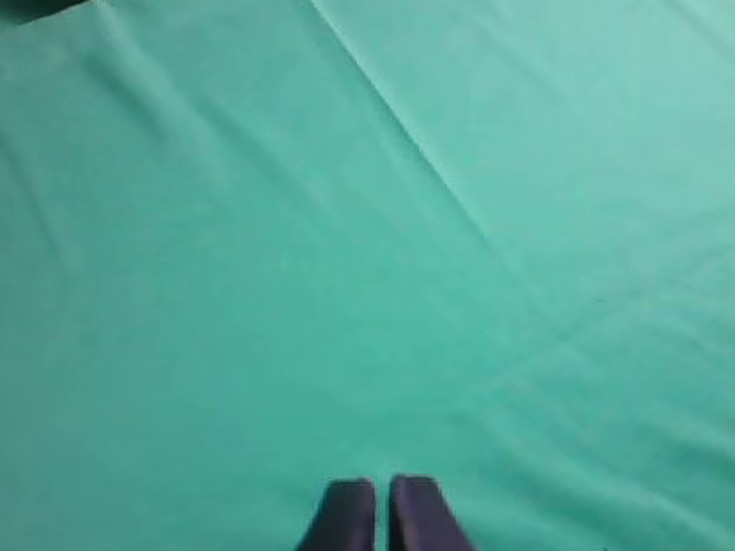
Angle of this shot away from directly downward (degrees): 32
